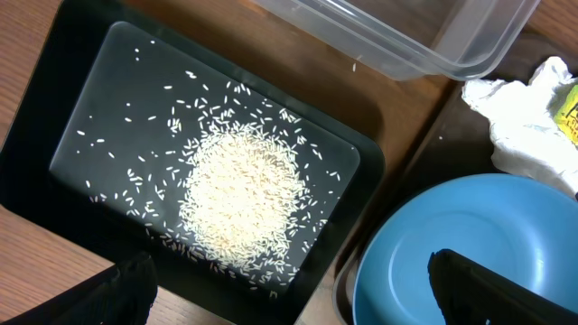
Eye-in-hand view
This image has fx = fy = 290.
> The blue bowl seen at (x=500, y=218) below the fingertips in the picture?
No
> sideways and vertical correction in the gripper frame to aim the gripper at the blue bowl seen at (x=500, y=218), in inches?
Right by 7.3 in, then down by 3.3 in
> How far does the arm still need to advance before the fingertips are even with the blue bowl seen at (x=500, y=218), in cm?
Around 14.0 cm
